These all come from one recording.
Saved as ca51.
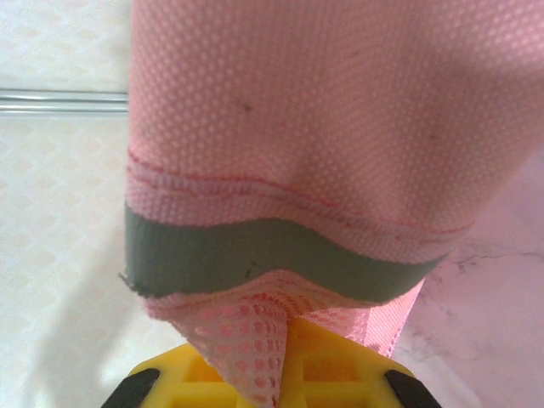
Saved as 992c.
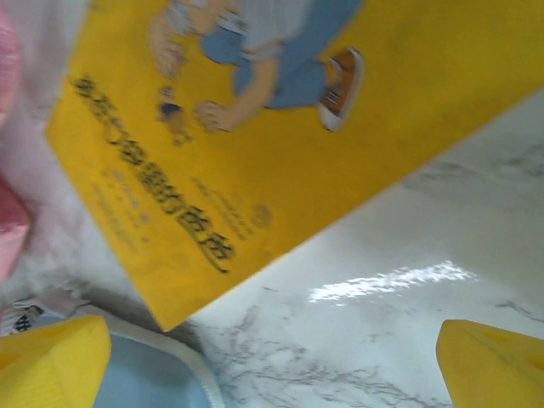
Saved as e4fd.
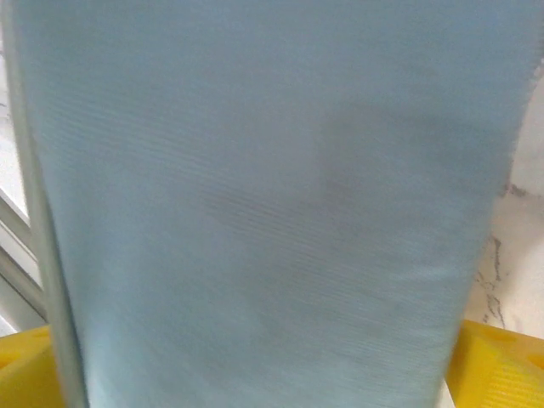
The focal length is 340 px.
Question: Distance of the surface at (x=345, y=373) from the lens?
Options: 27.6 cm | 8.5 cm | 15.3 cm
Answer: 8.5 cm

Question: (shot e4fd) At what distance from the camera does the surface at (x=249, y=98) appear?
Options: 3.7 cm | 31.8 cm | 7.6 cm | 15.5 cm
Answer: 7.6 cm

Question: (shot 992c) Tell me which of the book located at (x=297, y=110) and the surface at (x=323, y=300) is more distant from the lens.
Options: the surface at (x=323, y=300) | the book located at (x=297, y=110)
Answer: the surface at (x=323, y=300)

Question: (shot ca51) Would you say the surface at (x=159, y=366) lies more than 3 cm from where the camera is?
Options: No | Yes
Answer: Yes

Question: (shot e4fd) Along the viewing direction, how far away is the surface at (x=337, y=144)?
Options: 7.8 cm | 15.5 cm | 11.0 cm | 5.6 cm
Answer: 7.8 cm

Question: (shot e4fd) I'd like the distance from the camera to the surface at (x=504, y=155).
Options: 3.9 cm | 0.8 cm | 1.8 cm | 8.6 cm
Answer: 8.6 cm

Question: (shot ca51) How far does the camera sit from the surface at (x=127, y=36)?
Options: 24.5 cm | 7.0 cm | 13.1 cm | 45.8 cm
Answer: 45.8 cm

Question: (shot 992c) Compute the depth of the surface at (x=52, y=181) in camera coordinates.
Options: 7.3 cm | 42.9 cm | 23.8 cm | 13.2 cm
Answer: 23.8 cm

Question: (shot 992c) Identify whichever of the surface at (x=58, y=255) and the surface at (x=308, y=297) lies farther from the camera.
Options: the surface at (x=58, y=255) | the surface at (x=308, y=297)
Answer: the surface at (x=58, y=255)

